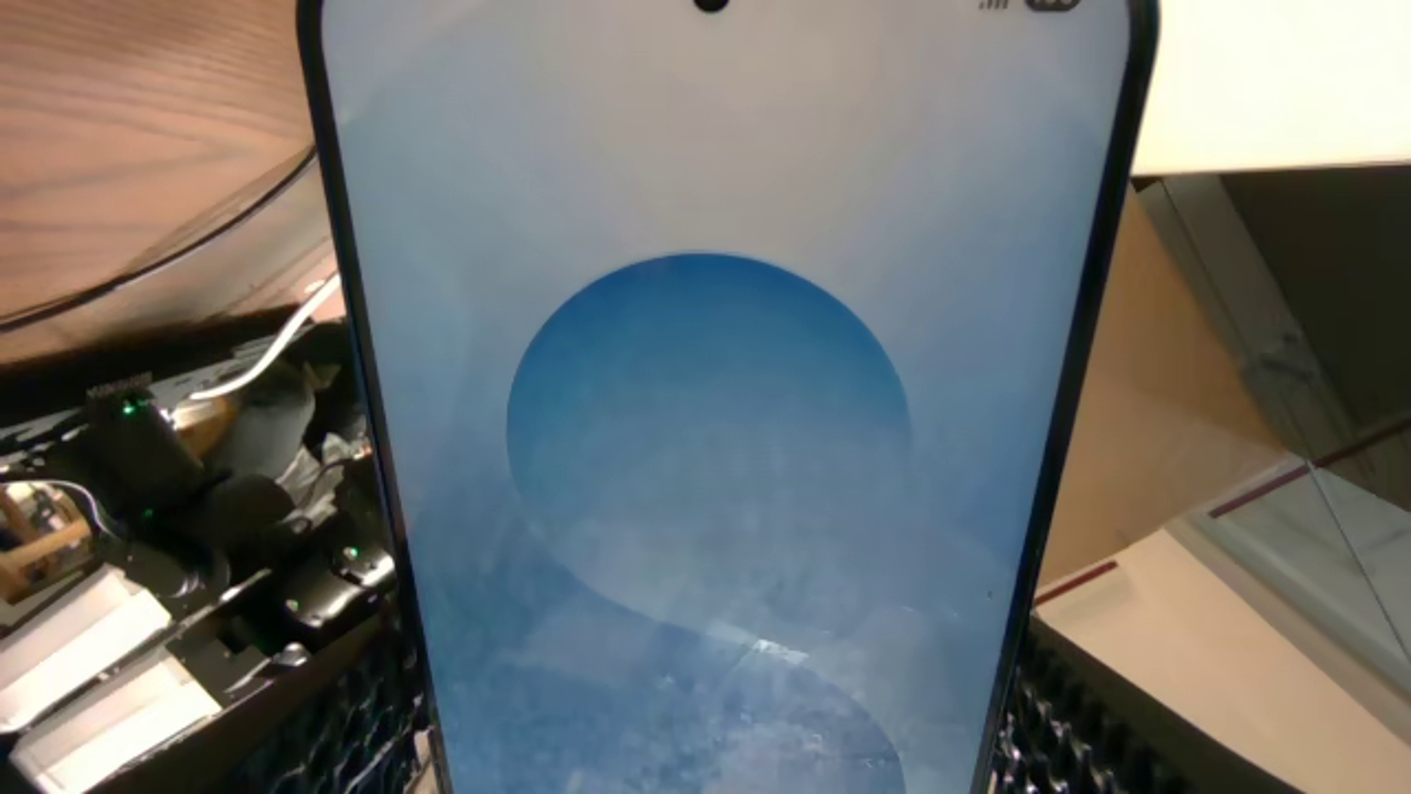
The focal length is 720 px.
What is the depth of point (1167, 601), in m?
2.318
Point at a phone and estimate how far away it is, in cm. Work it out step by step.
Position in the image: (728, 221)
Opposite edges: (367, 396), (1074, 396)
Size in pixels = 1074 - 367 = 707 px
Real size ≈ 7.4 cm
Depth = focal length · real size / size in pixels = 720 · 7.4 / 707 = 7.5 cm
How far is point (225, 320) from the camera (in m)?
0.498
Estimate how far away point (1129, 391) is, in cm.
85.7
